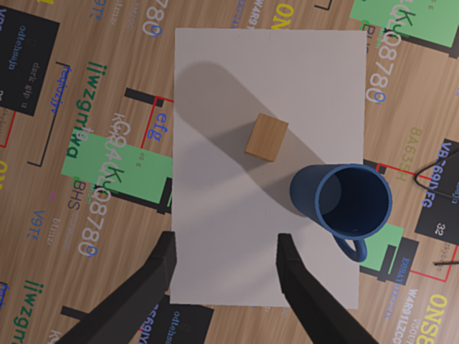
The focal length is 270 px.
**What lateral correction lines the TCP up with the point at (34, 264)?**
Left 9.9 inches

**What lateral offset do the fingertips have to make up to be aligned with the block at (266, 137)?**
Right 1.5 inches

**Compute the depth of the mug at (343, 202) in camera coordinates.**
12.5 inches

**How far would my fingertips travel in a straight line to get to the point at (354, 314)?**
11.6 inches

